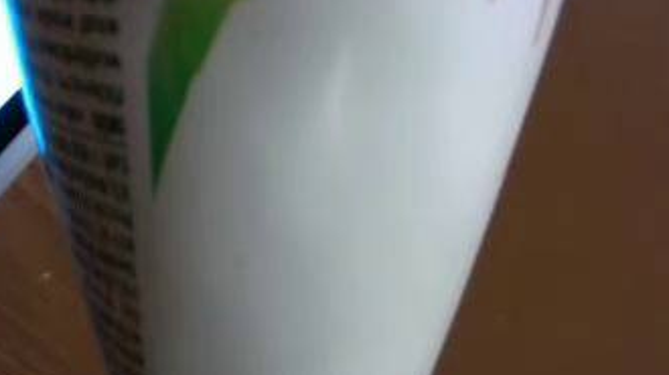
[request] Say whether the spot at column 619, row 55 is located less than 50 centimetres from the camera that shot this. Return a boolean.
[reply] true
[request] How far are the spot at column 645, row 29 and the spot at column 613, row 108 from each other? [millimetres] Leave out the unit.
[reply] 33
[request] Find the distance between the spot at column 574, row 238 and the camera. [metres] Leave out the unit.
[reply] 0.297
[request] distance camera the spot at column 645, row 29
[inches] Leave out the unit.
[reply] 8.6
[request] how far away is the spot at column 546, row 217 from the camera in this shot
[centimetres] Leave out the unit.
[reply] 29.3
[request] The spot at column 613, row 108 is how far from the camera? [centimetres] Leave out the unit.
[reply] 24.3
